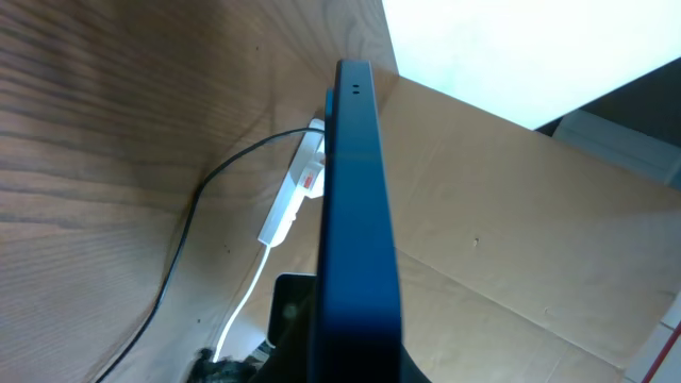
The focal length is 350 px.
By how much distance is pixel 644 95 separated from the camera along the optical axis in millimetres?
638

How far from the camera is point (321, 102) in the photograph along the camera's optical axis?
0.51 metres

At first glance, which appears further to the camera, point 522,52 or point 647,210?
point 647,210

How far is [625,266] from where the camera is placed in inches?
30.03

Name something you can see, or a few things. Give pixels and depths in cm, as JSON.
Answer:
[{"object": "beige board", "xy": [511, 245], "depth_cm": 83.0}]

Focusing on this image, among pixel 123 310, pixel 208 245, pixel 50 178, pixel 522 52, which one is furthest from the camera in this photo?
pixel 522 52

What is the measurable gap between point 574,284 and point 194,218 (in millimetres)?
838

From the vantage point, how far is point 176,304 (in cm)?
39.4

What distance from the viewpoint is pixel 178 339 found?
44.2cm

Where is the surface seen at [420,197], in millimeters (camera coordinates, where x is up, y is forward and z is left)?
(-14, 887, -199)

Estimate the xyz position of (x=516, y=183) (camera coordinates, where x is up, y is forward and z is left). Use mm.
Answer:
(20, 824, -415)

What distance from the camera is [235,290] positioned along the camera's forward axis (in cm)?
55.2

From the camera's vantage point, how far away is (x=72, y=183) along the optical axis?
0.21 meters

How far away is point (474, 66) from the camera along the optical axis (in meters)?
0.63

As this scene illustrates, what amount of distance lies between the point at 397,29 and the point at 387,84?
215 mm

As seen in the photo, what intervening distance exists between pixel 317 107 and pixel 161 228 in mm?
284

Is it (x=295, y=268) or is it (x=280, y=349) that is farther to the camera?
(x=295, y=268)

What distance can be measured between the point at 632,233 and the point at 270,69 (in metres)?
0.85
